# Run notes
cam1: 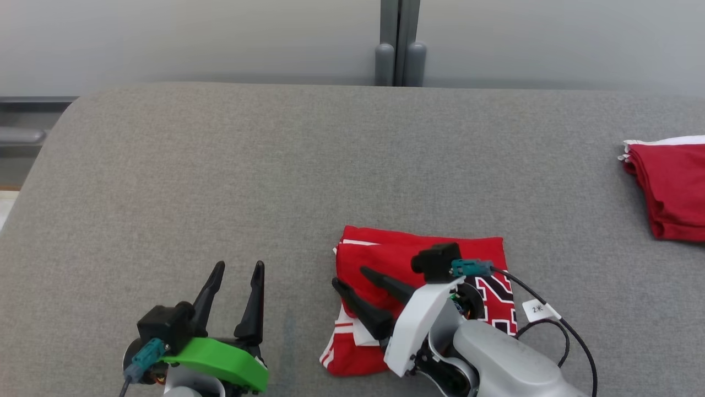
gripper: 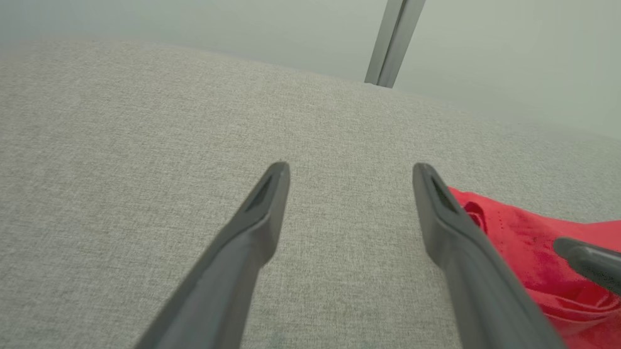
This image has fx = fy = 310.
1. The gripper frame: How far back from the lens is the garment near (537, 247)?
roughly 183mm
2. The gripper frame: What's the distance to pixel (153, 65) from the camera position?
roughly 352mm
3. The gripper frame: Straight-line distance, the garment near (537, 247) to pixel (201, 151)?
roughly 251mm
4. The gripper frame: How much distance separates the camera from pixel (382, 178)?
roughly 264mm
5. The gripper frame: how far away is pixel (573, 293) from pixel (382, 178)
roughly 151mm
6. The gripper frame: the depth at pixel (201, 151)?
roughly 254mm
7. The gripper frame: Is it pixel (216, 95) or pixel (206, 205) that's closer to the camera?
pixel (206, 205)
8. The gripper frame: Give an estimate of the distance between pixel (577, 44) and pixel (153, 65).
roughly 890mm
